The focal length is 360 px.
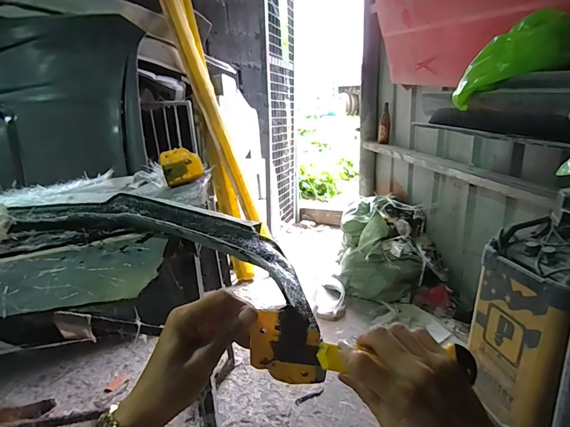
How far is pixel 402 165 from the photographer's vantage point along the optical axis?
2.04 meters

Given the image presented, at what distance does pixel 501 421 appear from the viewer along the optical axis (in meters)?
0.97

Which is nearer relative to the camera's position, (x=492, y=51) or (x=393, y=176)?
(x=492, y=51)

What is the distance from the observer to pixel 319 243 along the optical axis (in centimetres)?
250.9

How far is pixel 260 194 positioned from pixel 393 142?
0.94 m

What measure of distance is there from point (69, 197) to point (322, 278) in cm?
123.0

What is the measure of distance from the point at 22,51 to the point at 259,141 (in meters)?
1.30

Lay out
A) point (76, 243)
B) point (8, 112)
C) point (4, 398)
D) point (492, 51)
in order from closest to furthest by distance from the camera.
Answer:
point (76, 243) → point (492, 51) → point (4, 398) → point (8, 112)

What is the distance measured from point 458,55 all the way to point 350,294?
3.831ft

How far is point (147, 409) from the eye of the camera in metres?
0.28

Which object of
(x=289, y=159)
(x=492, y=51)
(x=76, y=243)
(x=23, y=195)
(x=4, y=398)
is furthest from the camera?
(x=289, y=159)

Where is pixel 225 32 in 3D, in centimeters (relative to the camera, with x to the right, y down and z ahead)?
(-40.5, -124.1, 254.6)

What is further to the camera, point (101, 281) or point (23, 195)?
point (23, 195)

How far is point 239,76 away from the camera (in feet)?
8.59

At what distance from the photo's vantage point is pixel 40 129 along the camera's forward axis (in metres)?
1.61

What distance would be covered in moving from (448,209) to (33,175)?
6.219 feet

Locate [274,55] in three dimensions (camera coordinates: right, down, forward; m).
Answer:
(-0.062, -1.027, 2.378)

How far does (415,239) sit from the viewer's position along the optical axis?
1.89m

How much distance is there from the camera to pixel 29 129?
1.59m

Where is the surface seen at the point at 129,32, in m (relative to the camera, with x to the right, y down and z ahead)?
(-0.702, -0.820, 1.702)

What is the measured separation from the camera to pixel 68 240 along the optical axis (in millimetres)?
648

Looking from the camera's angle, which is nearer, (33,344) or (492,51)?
(492,51)

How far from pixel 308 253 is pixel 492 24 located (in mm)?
1569
